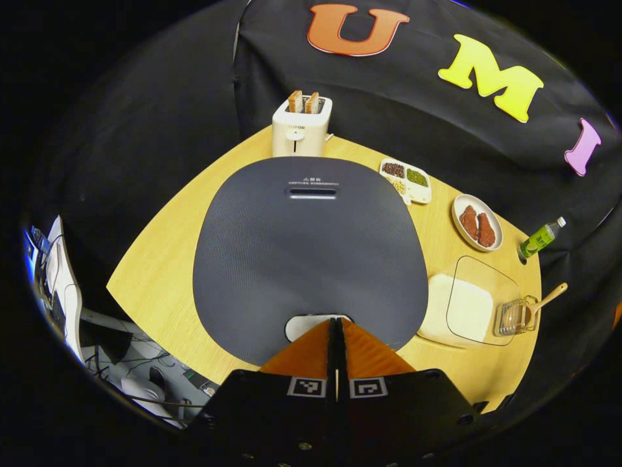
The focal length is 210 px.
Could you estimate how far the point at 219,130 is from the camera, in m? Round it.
0.68 metres
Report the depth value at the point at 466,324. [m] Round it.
0.27 metres
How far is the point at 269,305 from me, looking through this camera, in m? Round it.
0.14 metres
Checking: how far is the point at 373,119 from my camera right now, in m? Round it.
0.55 metres
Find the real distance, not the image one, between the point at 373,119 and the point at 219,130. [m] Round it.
0.59 metres
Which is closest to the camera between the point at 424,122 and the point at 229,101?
the point at 424,122
